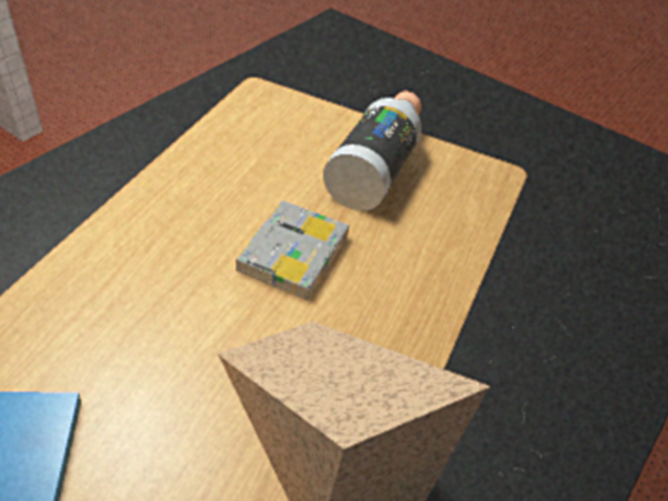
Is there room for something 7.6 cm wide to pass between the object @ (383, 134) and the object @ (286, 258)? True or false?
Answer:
false
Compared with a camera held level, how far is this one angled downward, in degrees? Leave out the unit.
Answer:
44
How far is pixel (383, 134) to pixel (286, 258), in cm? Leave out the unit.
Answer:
15.6
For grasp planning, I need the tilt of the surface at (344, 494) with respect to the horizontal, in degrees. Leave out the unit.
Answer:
90
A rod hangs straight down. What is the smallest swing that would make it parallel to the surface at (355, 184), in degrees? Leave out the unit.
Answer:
0
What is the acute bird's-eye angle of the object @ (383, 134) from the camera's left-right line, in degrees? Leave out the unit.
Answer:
66
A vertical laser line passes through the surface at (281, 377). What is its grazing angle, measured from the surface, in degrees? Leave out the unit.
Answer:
50
